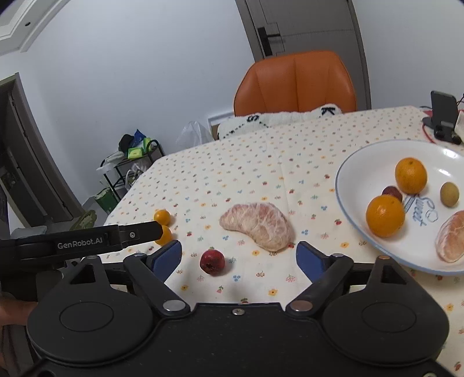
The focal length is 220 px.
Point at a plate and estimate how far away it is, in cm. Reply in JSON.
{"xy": [365, 162], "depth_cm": 23.3}
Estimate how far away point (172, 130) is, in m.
1.812
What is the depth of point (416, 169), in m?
0.177
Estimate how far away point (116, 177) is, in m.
2.024
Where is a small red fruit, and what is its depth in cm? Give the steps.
Pixel: (212, 262)
Endpoints: (201, 256), (225, 268)
Apparent span = sqrt((225 - 201)**2 + (268 - 256)**2) = 27 px
Actual span ~ 2.6 cm
Depth = focal length * actual span / apparent span = 220 * 2.6 / 27 = 21.2 cm
